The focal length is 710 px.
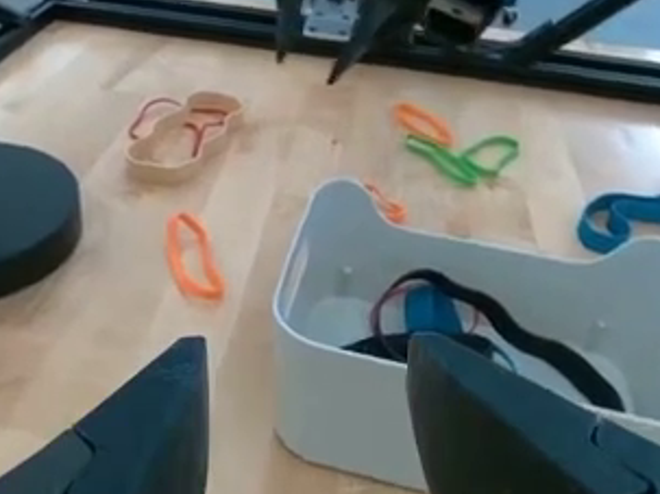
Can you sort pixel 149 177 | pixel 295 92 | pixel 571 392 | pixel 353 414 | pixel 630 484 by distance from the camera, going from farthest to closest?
pixel 295 92 → pixel 149 177 → pixel 571 392 → pixel 353 414 → pixel 630 484

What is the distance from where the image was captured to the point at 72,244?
16.92 inches

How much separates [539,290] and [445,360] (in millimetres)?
334

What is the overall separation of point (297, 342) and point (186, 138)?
32.0cm

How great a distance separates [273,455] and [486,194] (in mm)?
305

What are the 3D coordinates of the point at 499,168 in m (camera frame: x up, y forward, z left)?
(0.064, 0.599, -0.136)

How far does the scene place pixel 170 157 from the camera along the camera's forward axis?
0.540 meters

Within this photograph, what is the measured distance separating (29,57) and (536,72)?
0.514 meters

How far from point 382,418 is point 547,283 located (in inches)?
6.07

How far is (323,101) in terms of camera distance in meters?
0.663

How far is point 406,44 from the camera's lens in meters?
0.753

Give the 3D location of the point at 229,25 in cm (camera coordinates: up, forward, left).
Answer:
(24.2, 75.7, 11.1)

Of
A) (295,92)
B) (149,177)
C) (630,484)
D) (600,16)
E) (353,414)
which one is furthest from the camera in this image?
(600,16)

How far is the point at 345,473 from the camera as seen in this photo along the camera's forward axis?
33.5cm

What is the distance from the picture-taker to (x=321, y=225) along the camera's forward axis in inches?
15.71

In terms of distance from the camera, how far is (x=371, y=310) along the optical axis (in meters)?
0.416

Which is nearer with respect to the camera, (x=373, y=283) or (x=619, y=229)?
(x=373, y=283)

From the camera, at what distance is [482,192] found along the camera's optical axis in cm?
56.6

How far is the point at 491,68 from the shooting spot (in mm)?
754

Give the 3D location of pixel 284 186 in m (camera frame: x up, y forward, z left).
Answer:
(0.046, 0.532, 0.036)

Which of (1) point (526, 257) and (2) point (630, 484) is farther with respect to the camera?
(1) point (526, 257)

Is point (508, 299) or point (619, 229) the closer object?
point (508, 299)

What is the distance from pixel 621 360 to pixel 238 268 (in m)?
0.222
